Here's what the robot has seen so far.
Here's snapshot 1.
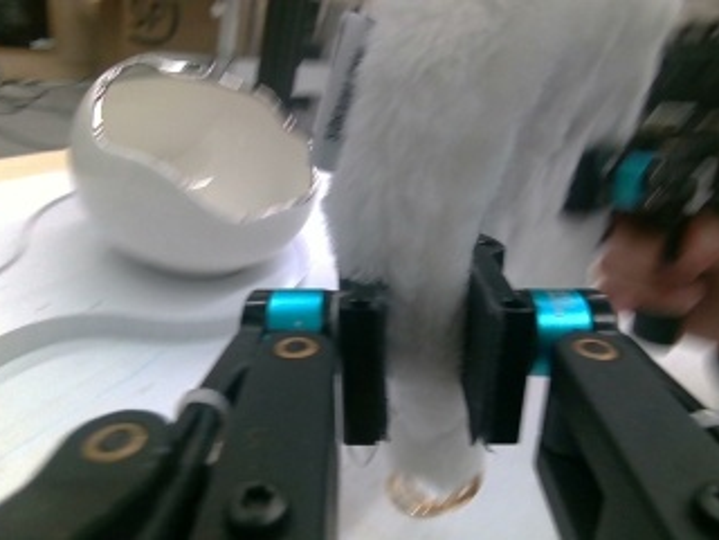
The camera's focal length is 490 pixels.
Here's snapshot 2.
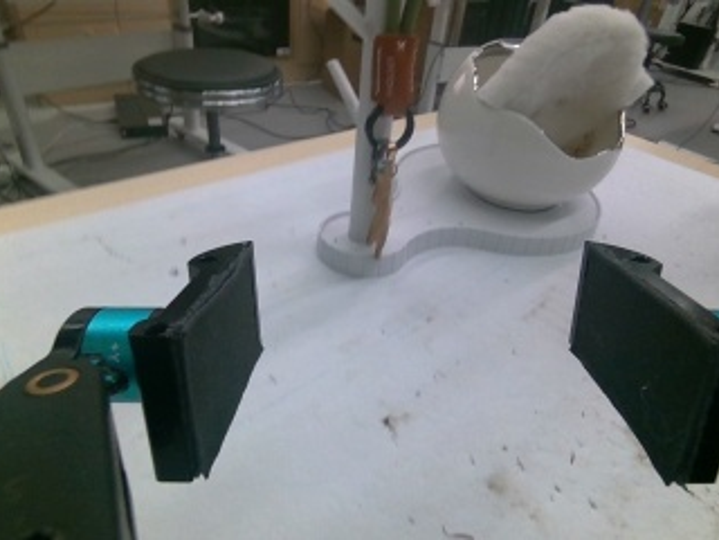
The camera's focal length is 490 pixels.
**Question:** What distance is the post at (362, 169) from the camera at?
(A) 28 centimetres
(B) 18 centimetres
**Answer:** A

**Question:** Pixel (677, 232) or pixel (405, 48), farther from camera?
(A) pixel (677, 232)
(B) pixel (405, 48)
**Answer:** A

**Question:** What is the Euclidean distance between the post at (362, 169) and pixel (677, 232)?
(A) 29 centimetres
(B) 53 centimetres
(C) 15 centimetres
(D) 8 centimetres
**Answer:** A

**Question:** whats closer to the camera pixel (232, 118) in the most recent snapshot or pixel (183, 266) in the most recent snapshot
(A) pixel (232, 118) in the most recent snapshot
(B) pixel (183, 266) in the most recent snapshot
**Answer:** B

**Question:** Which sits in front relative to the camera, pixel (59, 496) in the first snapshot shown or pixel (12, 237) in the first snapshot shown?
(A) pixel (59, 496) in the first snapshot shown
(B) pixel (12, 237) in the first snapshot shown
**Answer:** A

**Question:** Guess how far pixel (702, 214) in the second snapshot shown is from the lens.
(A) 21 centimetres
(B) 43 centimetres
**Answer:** B

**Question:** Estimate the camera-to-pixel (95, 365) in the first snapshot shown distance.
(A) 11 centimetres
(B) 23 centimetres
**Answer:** B

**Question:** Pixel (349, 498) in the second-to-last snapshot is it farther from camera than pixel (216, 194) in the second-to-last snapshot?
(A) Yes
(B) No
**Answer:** B

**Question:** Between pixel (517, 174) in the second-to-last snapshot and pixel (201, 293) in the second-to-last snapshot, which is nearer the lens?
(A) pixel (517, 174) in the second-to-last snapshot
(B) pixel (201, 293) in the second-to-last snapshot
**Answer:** A

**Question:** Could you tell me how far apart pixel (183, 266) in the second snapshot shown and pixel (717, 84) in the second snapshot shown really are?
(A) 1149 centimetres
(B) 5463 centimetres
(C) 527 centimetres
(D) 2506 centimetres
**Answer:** C

